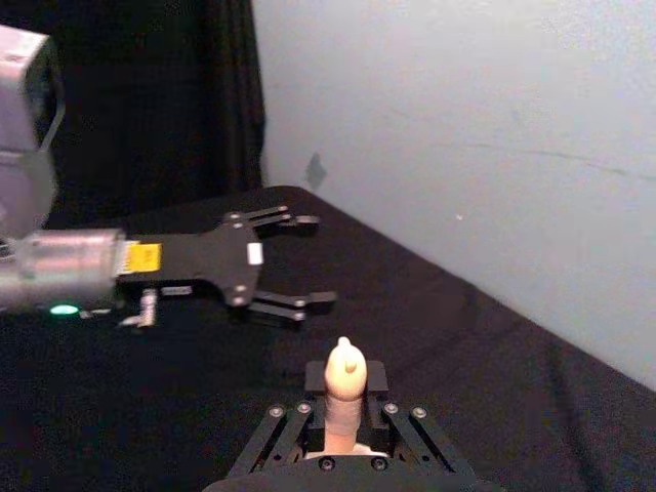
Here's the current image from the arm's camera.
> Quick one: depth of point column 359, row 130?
Around 61.9 cm
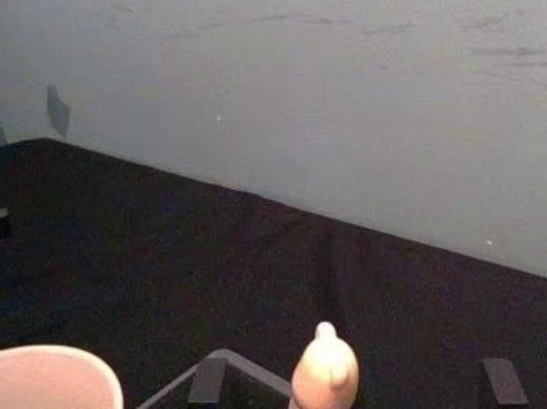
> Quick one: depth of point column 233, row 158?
Around 64.1 cm
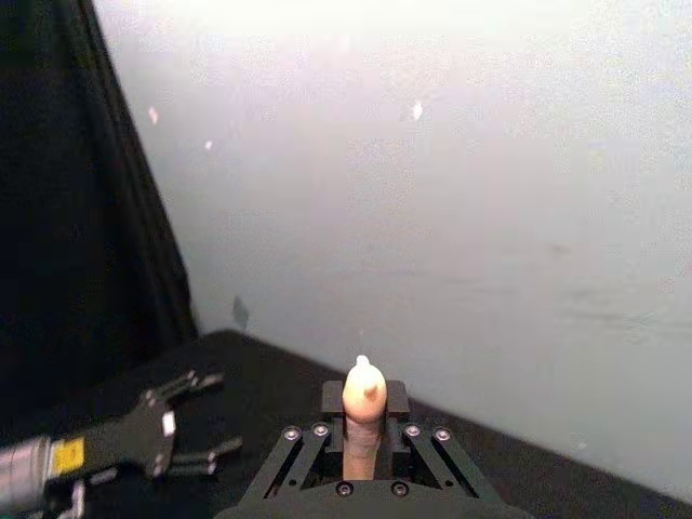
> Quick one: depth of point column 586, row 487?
Around 39.0 cm
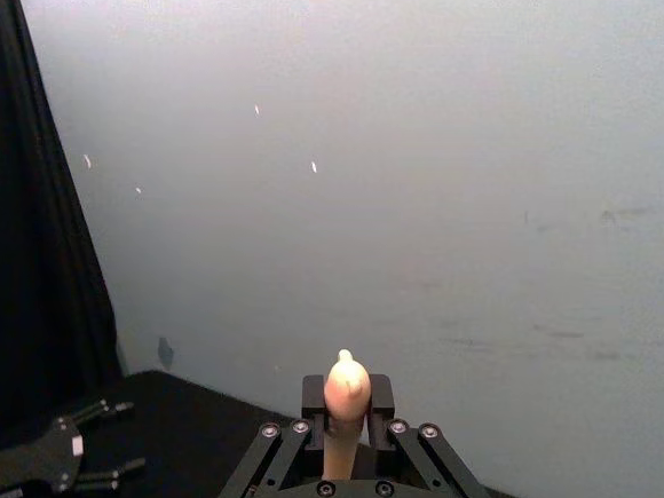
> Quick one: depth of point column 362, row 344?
Around 55.5 cm
